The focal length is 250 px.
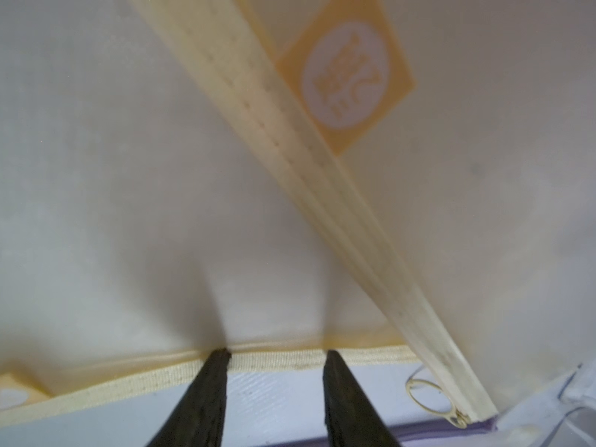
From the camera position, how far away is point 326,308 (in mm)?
106

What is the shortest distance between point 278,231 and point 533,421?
0.32 meters

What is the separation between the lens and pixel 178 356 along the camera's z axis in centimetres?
9.8

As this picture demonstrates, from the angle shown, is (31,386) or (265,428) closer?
(31,386)

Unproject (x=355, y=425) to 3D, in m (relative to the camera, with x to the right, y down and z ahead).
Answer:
(0.014, 0.047, 0.064)

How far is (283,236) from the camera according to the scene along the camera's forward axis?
0.277 feet

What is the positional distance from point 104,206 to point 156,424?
11.6 cm

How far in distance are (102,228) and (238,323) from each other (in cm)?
5.7

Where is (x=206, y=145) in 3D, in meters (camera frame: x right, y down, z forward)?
(-0.024, -0.019, 0.063)

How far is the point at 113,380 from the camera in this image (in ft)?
0.31

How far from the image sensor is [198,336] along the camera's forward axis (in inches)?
3.77

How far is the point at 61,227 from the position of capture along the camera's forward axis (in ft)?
0.19

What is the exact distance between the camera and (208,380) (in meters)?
0.07

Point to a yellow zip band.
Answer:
(310, 174)

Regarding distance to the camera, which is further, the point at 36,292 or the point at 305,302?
the point at 305,302

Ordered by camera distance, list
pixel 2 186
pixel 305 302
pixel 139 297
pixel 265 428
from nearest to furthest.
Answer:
pixel 2 186, pixel 139 297, pixel 305 302, pixel 265 428

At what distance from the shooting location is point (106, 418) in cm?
10.8

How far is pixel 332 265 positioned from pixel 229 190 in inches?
1.85
